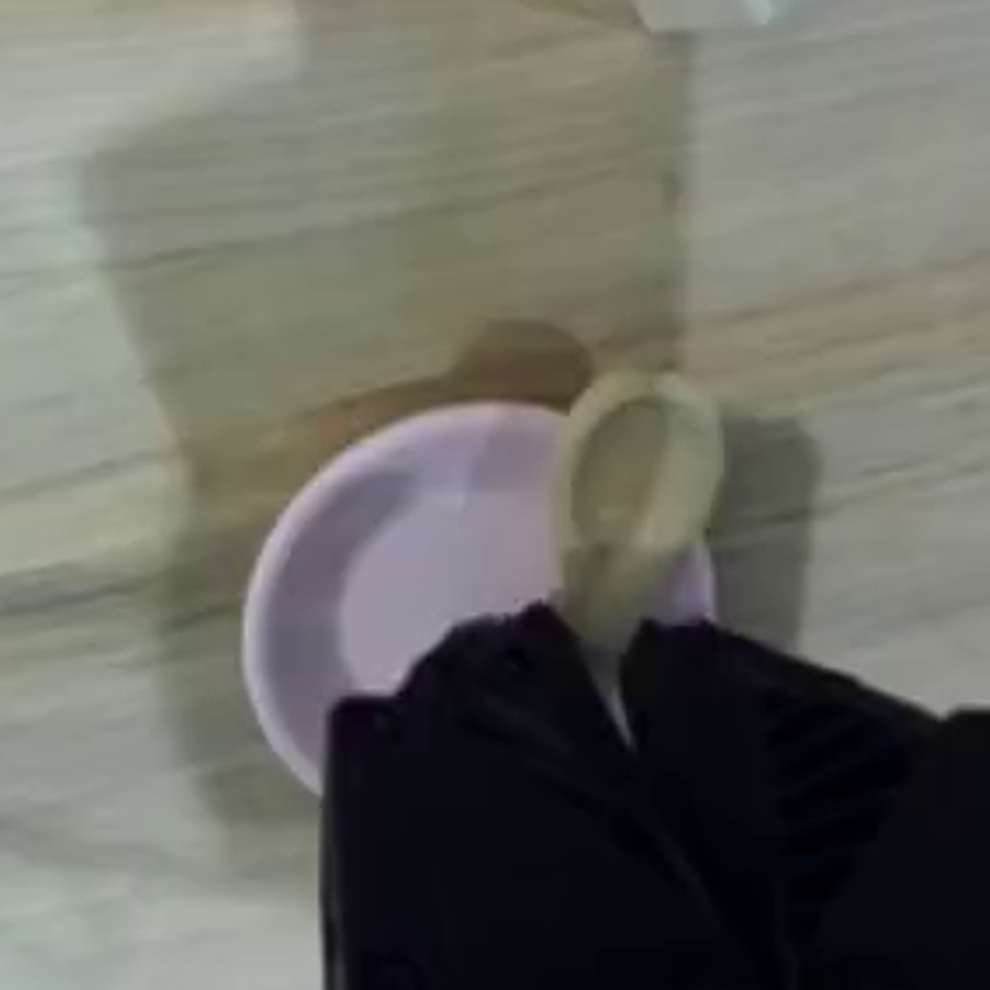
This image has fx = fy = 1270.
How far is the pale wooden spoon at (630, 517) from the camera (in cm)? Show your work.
Actual size: about 2.5 cm
Endpoints: (556, 516), (710, 520)
Apparent size = sqrt((710 - 556)^2 + (520 - 516)^2) = 154 px
Depth = focal length * actual size / apparent size = 1270 * 2.5 / 154 = 20.6 cm
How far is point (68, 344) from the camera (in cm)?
20.1
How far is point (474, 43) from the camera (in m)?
0.19
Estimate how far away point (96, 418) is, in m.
0.21
